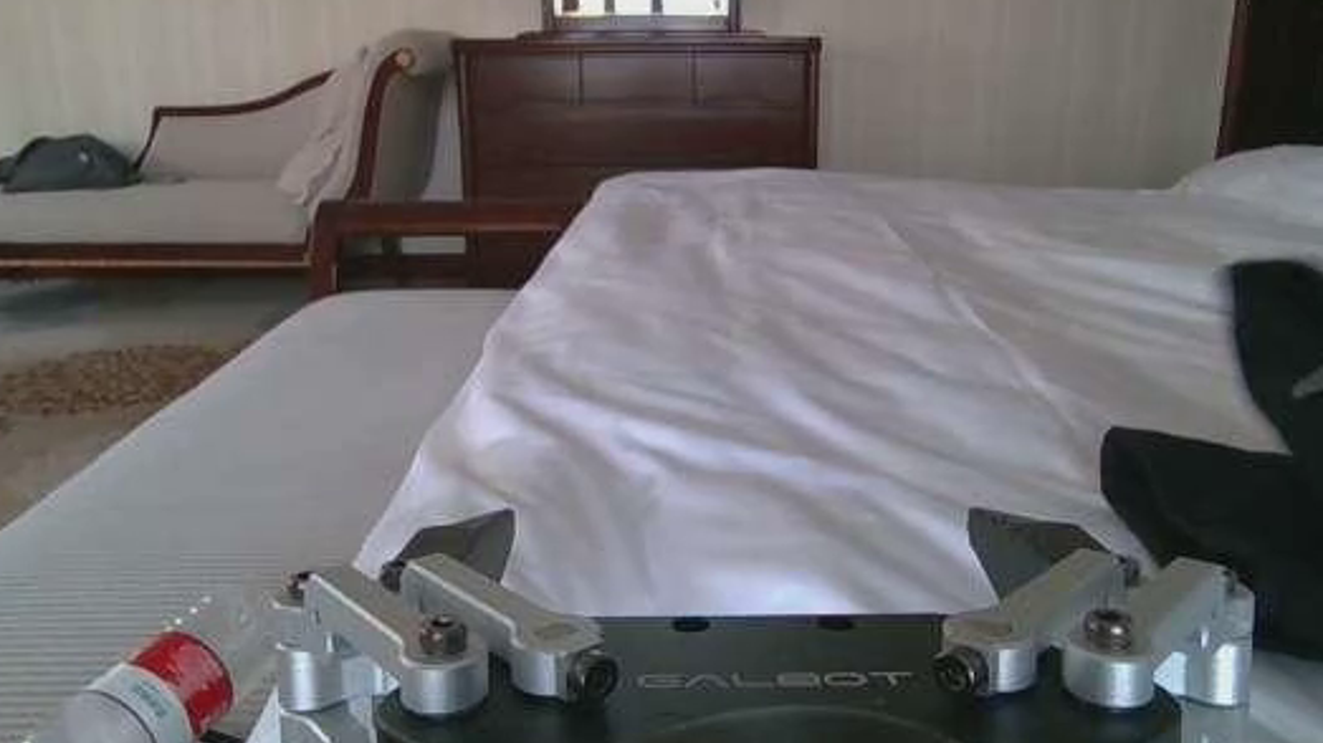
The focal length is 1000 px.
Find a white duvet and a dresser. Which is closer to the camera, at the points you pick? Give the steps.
White duvet: at (750, 400), depth ≈ 67.2 cm
Dresser: at (565, 112), depth ≈ 319.6 cm
Depths: 67.2 < 319.6
Closer: white duvet
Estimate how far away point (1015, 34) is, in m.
3.606
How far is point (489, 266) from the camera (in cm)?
332.5
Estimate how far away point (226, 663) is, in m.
0.578
